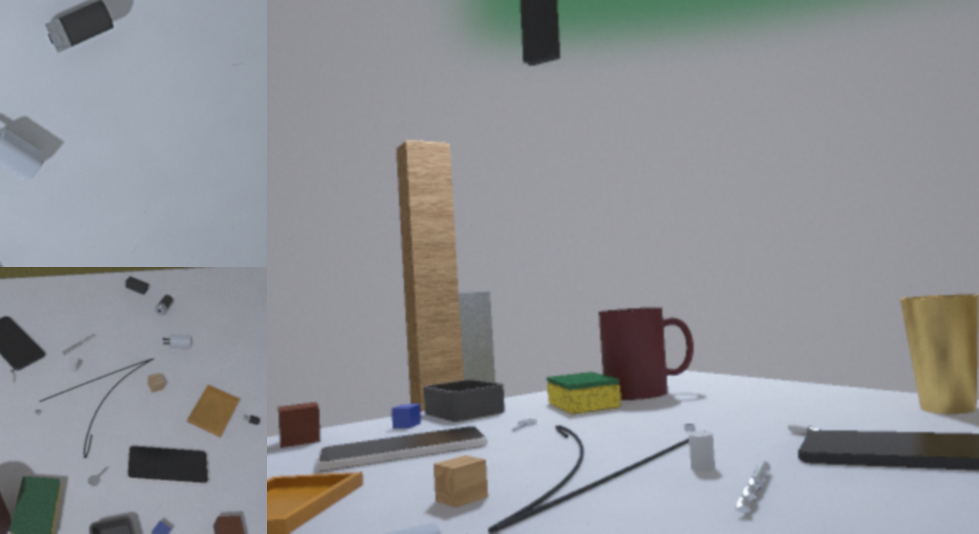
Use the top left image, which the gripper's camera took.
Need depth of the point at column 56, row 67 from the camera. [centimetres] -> The camera is 38.1 centimetres from the point at column 56, row 67.
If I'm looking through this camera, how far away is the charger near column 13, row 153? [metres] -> Close to 0.378 metres.
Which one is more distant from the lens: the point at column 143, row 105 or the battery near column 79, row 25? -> The point at column 143, row 105 is further away.
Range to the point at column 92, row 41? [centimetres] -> I'd say 38.0 centimetres.
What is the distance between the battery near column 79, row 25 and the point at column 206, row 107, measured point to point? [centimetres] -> About 15.6 centimetres apart.
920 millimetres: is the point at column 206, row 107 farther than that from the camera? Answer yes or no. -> No.
